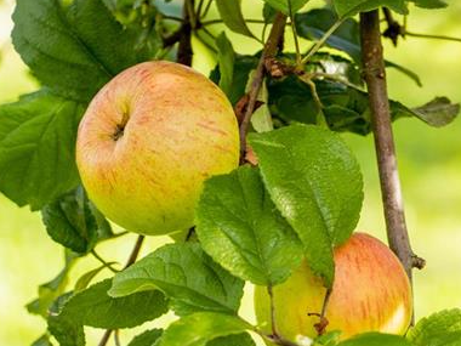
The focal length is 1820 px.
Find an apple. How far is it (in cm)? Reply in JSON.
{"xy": [154, 146], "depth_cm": 79.5}
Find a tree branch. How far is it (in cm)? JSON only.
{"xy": [259, 78], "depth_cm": 81.2}
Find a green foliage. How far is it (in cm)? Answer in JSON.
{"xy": [312, 187], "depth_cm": 77.3}
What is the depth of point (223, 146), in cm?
79.3
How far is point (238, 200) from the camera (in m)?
0.77
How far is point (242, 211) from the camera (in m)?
0.77
